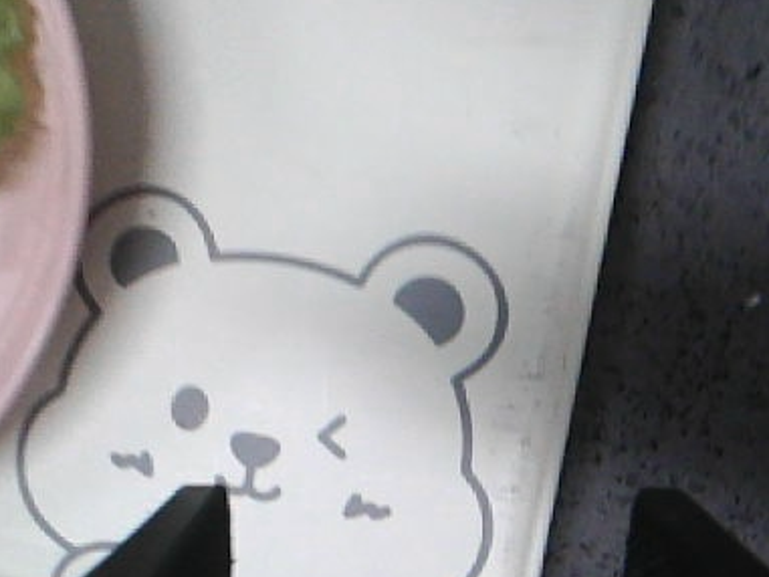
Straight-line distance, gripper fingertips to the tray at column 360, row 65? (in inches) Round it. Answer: I'd put it at 6 in.
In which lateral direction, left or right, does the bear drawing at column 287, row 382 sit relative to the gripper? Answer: Left!
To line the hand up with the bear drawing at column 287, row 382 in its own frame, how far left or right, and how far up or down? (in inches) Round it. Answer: Move 1 in left and 1 in down.
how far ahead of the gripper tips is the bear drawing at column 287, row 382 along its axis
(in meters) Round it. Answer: Approximately 0.11 m.
